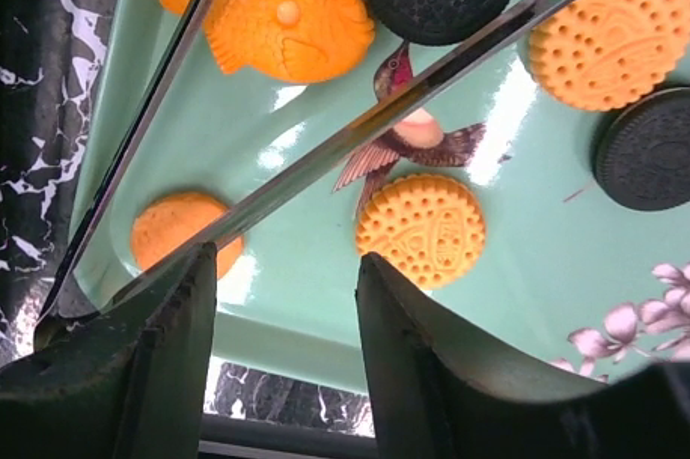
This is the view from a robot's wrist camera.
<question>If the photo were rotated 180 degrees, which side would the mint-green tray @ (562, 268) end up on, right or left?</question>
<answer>Left.</answer>
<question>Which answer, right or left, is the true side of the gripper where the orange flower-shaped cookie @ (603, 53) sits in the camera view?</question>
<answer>Right.</answer>
